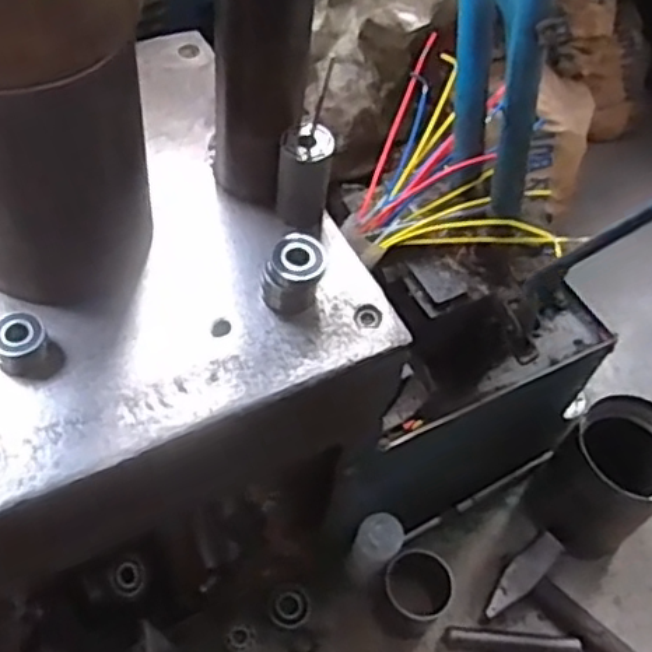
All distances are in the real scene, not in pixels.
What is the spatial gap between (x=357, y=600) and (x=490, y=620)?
0.144 meters

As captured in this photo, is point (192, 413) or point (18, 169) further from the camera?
point (192, 413)

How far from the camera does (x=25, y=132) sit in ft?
1.406

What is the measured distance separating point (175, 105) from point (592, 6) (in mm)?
714

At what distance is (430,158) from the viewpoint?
2.292 feet

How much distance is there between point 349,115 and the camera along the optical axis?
0.765m

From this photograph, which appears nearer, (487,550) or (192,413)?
(192,413)

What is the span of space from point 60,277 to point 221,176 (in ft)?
0.513

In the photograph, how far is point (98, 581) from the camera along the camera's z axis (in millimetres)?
754

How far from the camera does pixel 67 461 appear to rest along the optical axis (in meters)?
0.482

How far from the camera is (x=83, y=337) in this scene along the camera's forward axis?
1.742ft

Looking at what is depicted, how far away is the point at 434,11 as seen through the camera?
72.4 cm

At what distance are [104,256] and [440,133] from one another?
323 millimetres

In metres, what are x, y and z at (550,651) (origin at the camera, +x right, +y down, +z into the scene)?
(0.235, 0.344, 0.876)

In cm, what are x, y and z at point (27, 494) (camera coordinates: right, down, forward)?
(-17.8, 10.0, 47.1)

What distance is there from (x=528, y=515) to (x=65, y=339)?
653mm

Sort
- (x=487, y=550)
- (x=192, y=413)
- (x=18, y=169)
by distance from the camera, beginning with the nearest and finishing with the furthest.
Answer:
(x=18, y=169) < (x=192, y=413) < (x=487, y=550)

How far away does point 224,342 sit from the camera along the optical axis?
1.795 feet

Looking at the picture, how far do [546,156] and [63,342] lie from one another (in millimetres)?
791

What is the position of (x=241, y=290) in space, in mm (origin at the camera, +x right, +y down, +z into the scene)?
(-61, -26, 565)

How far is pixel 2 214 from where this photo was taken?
0.473 metres

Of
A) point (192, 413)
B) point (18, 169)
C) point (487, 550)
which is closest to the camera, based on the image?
point (18, 169)
